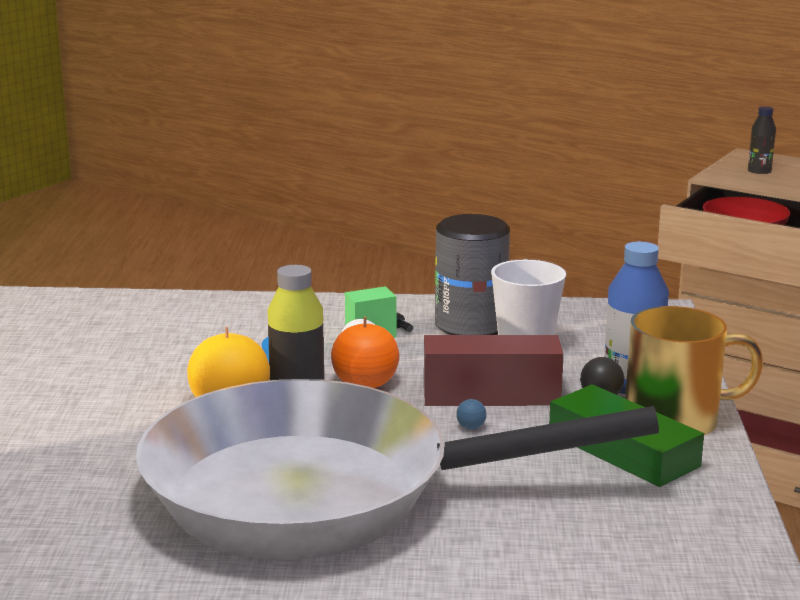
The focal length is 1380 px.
Does the pan @ (322, 462) or the block @ (372, 307) sit farther from the camera? Answer: block
Of point (640, 545) and point (503, 338), which one is farther from the camera? Answer: point (503, 338)
Compare the depth of point (551, 353) and point (391, 42). Which is farther? Answer: point (391, 42)
What's the distance from my viewpoint to the ball @ (603, 374) in m? Round it. Leave out the unit. Answer: 1.2
Between the pan @ (322, 462) and the block @ (372, 307), what's the distance in m? Round it. Leave out the unit. Answer: 0.3
What depth would a depth sensor at the camera report for point (459, 367) in m? Round it. Leave out the unit. Answer: 1.2
For this image, determine the depth of point (385, 312). In m, please. Round it. Leave out the unit. Answer: 1.4
Between the ball @ (603, 374) and point (503, 338), how far is it in m? Round it. Leave out the unit. Answer: 0.1
